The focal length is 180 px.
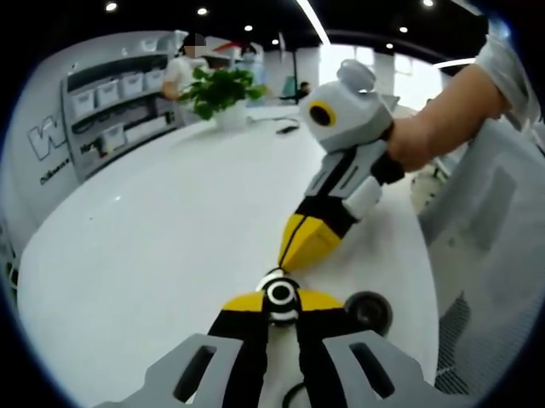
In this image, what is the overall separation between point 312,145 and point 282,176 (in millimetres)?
189

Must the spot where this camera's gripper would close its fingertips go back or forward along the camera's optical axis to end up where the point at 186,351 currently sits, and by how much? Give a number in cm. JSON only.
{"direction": "back", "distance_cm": 7.1}

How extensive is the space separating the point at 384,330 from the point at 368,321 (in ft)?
0.051

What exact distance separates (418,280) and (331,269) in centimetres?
9.5

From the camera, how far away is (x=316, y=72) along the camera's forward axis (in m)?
3.677

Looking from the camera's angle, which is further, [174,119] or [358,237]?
[174,119]

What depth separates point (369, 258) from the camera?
160mm

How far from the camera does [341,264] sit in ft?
0.522

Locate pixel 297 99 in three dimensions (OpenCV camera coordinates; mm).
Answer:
(217, -1189, 1709)

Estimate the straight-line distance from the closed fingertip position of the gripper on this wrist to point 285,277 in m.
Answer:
0.021

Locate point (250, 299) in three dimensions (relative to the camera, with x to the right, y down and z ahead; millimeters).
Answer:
(-16, 54, 98)

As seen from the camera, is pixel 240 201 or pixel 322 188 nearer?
pixel 322 188

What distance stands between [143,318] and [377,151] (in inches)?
9.94

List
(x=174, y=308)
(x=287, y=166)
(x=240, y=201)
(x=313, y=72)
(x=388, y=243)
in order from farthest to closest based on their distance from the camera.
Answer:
(x=313, y=72)
(x=287, y=166)
(x=240, y=201)
(x=388, y=243)
(x=174, y=308)

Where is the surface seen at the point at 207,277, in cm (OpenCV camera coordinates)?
(-6.7, 6.5, 15.4)

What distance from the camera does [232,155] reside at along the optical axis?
0.416m

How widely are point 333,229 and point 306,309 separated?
2.52 inches

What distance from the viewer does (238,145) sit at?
0.487m

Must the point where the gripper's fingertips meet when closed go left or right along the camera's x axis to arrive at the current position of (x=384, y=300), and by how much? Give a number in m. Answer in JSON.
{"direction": "right", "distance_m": 0.076}

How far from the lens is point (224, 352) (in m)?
0.047

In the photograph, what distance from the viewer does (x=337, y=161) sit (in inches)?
6.65

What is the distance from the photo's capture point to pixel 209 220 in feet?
0.729

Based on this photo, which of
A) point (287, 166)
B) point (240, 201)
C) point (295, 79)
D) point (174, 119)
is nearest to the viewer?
point (240, 201)

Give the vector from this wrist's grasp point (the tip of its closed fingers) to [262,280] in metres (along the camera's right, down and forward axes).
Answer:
(-0.016, -0.001, 0.021)

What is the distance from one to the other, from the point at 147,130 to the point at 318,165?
245.8 centimetres

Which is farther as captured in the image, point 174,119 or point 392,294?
point 174,119

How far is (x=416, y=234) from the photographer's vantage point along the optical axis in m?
0.178
